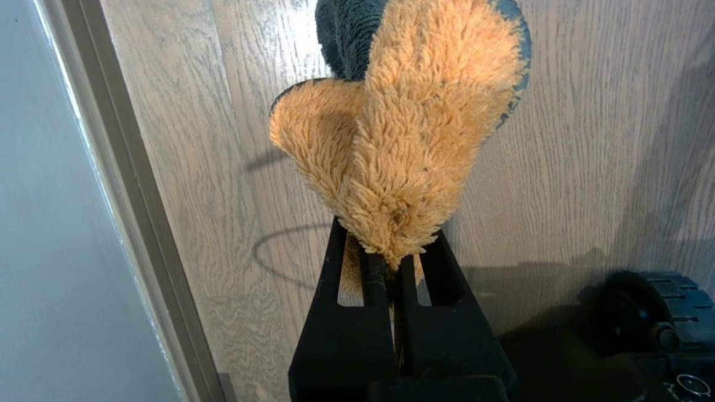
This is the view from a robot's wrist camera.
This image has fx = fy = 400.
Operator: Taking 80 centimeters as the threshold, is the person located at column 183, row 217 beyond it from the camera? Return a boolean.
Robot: Person not found.
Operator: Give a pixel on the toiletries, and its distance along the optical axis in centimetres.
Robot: Toiletries not found.
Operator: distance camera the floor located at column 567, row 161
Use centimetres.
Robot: 48
